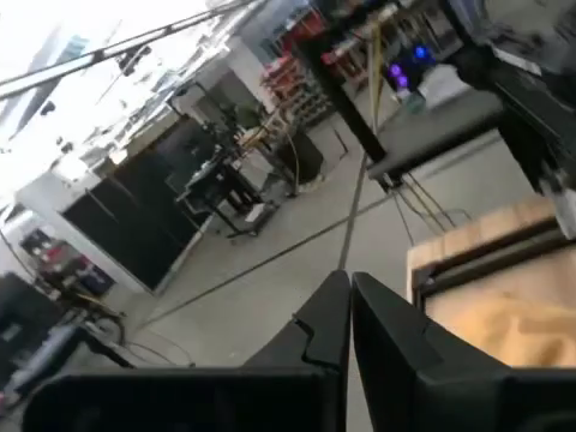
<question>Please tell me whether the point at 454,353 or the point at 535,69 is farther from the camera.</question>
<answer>the point at 535,69</answer>
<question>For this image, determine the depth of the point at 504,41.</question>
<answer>607 millimeters</answer>
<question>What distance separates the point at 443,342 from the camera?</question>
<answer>64 millimeters</answer>
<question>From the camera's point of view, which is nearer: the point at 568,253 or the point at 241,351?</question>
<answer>the point at 568,253</answer>
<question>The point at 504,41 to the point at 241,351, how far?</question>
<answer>3078 millimeters</answer>
